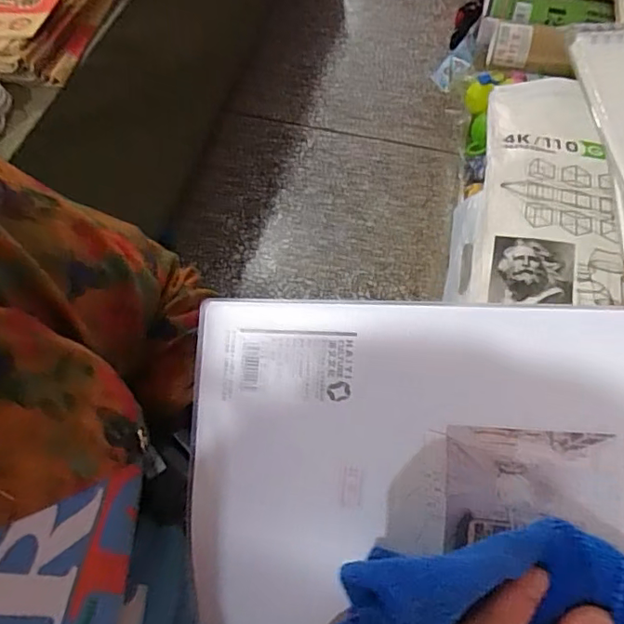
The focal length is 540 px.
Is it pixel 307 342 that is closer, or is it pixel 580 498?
pixel 580 498

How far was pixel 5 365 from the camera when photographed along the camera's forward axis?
0.230 m

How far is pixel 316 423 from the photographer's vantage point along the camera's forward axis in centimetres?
28.2

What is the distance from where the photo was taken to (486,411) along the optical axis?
261 mm

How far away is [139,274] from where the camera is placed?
1.129 feet

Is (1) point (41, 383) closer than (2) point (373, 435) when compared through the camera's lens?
Yes

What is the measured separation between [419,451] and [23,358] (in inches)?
7.26

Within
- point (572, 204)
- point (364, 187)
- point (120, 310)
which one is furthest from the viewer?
point (364, 187)

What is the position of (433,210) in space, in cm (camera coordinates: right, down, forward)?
(30.6, -25.3, 133.7)

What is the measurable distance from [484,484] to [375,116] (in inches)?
54.49

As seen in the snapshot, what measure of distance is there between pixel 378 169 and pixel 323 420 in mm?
1217

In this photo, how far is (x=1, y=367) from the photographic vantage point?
22.9 cm

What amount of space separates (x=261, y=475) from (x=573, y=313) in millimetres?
178

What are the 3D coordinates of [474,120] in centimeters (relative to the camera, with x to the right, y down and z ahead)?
(34.9, -40.9, 113.3)

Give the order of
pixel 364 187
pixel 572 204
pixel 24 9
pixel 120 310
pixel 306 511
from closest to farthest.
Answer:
pixel 306 511, pixel 120 310, pixel 572 204, pixel 24 9, pixel 364 187

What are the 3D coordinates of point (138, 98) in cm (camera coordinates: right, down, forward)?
(-31.4, -38.9, 99.2)

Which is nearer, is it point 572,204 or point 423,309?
point 423,309

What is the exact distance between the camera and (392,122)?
4.870ft

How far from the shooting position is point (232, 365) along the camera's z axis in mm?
298

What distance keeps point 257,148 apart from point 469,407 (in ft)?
4.166

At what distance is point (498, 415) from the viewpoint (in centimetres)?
25.9

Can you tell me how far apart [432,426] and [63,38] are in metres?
0.795

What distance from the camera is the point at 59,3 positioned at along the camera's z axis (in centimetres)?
79.4
